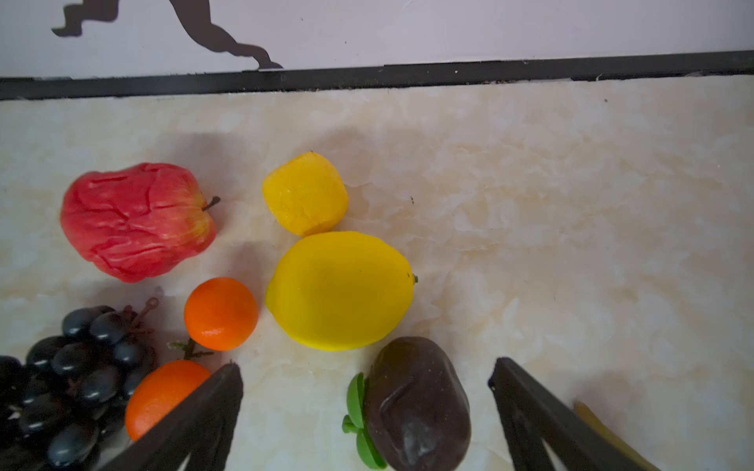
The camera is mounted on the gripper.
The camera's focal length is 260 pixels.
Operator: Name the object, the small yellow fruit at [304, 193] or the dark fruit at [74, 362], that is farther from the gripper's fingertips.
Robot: The dark fruit.
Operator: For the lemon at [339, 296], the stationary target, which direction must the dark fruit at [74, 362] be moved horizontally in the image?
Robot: Right.
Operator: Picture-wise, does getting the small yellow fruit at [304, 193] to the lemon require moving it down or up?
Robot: Down.
